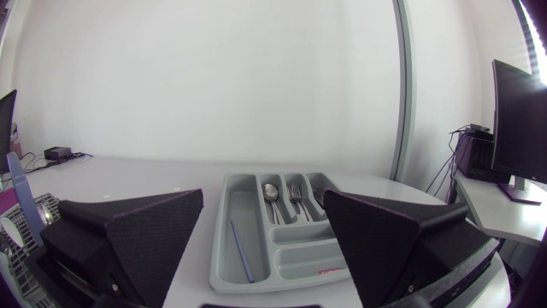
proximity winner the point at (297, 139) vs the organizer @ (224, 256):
organizer @ (224, 256)
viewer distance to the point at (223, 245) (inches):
11.4
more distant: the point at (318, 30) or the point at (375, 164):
point at (375, 164)
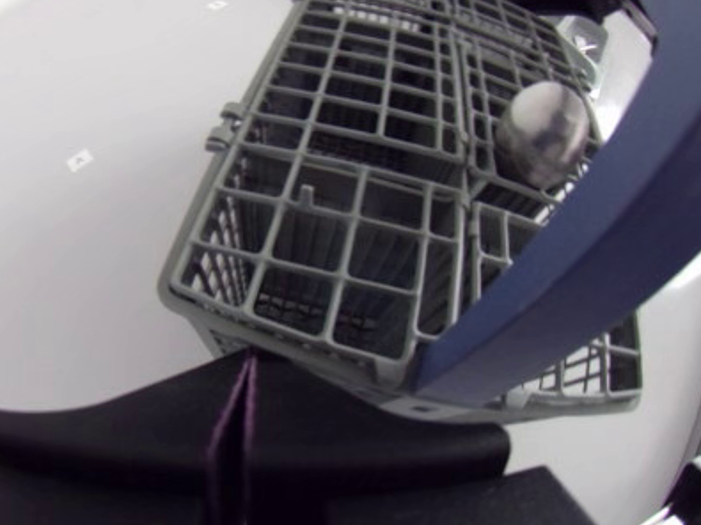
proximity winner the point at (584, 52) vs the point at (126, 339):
point at (126, 339)
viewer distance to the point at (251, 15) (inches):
13.3
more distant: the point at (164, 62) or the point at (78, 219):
point at (164, 62)
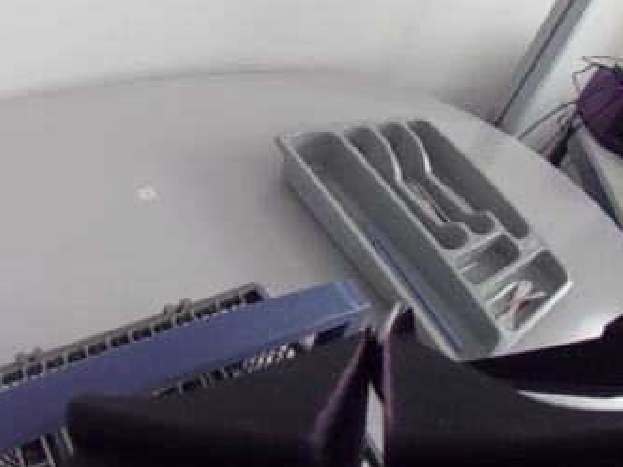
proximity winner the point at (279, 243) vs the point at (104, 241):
point at (104, 241)
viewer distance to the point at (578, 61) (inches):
49.7
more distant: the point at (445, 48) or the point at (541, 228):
point at (445, 48)
